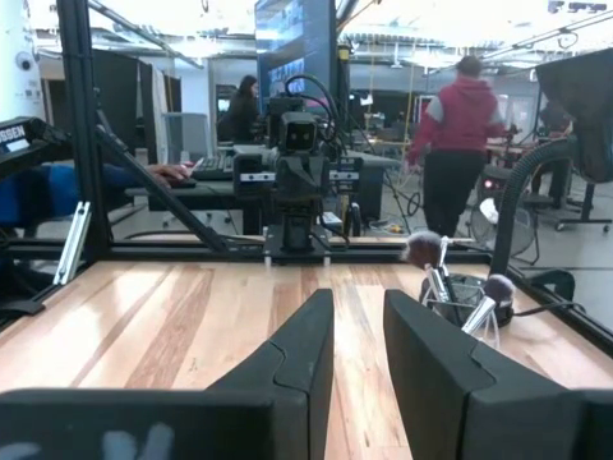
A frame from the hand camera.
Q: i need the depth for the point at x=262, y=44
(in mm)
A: 1403 millimetres from the camera.
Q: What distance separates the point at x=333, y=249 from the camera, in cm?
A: Around 77.8 centimetres.
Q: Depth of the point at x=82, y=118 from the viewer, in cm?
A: Somewhere near 68.4 centimetres.
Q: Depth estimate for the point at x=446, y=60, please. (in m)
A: About 4.583 metres.
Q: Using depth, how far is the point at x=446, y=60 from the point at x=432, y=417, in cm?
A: Just about 514.7 centimetres.
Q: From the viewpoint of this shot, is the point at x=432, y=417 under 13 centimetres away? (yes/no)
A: yes
